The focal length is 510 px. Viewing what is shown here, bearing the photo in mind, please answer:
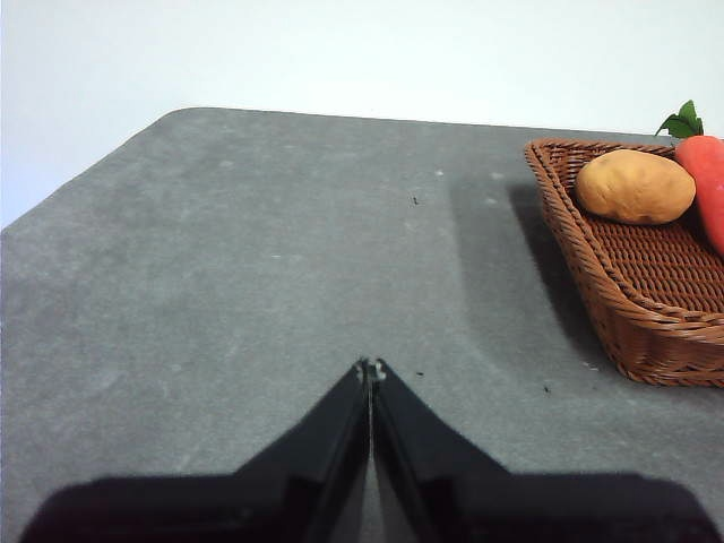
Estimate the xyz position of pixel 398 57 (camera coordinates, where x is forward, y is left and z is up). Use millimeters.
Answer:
(690, -38, 288)

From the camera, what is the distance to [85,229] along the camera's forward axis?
418mm

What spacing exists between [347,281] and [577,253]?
0.156 m

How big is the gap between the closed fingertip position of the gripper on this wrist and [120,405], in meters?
0.191

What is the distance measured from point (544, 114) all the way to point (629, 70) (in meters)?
0.118

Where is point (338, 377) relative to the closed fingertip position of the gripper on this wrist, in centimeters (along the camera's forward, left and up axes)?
(16.0, 1.8, -3.3)

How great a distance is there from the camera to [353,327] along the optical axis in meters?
0.330

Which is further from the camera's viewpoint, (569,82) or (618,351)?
(569,82)

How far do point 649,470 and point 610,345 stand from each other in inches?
3.10

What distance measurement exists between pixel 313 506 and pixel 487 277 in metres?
0.335

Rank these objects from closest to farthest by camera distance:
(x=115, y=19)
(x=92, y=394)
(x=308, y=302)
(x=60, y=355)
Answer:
(x=92, y=394), (x=60, y=355), (x=308, y=302), (x=115, y=19)

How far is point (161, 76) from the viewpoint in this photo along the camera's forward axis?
0.706 meters

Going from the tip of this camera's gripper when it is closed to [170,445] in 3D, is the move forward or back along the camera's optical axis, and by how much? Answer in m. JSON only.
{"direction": "forward", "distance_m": 0.116}

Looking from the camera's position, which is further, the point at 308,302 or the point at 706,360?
the point at 308,302

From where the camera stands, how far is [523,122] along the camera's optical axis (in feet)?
2.398

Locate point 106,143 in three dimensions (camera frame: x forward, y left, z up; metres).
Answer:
(0.746, 0.381, 0.187)

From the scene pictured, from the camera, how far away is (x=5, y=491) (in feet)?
0.732

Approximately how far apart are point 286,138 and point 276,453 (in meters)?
0.597

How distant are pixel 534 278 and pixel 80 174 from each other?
1.438 feet

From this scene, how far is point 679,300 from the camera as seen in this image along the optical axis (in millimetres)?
359

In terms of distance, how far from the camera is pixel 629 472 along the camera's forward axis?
25.0 centimetres

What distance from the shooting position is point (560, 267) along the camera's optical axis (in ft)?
1.332

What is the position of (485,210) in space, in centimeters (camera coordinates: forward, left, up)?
(48.6, -10.9, 5.8)

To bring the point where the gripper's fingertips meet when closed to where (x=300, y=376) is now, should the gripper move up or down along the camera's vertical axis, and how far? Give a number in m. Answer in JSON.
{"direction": "down", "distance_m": 0.032}

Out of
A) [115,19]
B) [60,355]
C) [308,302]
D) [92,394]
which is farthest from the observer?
[115,19]

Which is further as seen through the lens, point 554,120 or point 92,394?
point 554,120

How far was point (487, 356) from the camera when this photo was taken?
314mm
